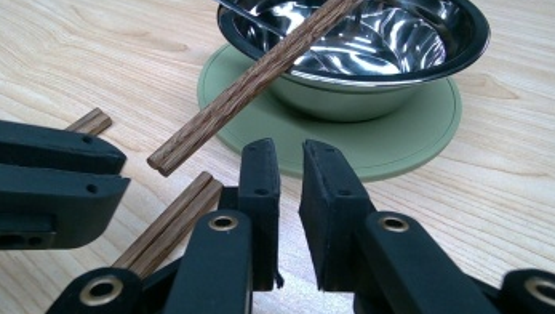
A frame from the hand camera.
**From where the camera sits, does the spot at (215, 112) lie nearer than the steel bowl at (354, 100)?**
yes

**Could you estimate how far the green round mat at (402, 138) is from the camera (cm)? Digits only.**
18.8

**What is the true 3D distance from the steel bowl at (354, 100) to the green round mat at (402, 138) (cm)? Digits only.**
4.0

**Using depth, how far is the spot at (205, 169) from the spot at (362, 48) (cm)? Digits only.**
12.7

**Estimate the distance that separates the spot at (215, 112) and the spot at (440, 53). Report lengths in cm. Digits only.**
13.4

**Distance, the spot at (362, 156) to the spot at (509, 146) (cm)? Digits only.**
8.2

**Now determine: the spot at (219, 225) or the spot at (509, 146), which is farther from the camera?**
spot at (509, 146)

